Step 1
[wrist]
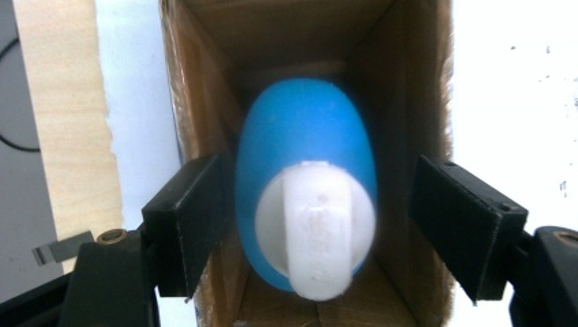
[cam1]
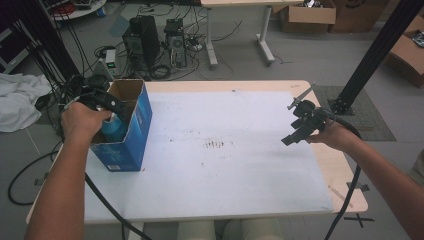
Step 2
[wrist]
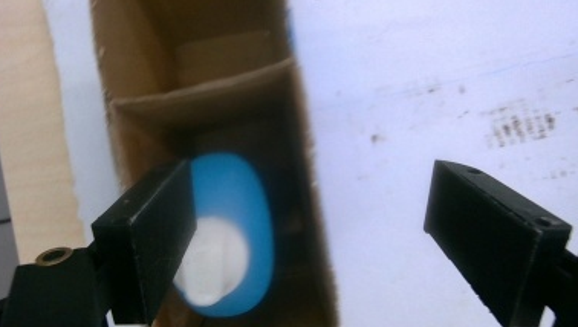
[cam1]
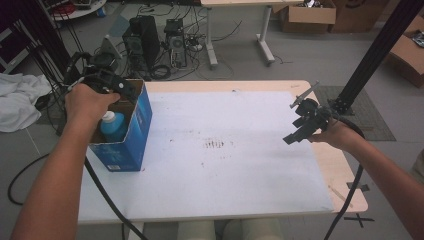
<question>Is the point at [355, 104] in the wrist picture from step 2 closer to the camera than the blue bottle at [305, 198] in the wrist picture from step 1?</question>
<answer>No</answer>
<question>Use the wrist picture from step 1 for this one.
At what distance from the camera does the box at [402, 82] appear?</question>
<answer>13.7 cm</answer>
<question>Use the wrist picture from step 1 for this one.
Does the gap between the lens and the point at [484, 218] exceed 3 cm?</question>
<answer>Yes</answer>
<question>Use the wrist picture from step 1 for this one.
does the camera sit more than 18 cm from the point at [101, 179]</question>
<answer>Yes</answer>
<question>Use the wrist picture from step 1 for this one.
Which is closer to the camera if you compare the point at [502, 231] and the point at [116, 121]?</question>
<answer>The point at [502, 231]</answer>
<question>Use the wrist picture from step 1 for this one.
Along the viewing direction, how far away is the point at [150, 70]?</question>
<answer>27.1 cm</answer>
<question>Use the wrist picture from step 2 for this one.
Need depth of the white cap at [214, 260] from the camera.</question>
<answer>12.6 cm</answer>
